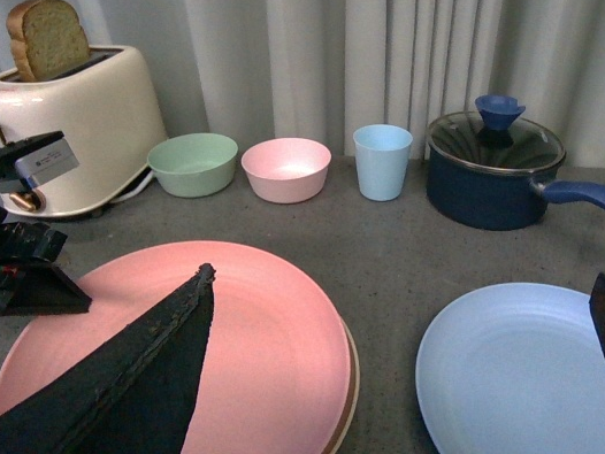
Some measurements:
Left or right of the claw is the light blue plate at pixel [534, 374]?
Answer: Looks like right.
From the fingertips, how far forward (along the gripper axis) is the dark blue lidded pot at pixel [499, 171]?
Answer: 36 cm more.
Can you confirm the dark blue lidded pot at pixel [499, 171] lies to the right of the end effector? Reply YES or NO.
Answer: YES.
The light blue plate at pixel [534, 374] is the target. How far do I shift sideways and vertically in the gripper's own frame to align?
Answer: Aligning the claw with the light blue plate at pixel [534, 374] in the gripper's own frame takes 13 cm right and 25 cm down.
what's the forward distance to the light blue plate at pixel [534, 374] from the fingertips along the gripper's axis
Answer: The light blue plate at pixel [534, 374]: 17 cm.
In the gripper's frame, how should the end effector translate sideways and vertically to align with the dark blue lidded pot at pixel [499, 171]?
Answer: Move the gripper 14 cm right and 17 cm down.
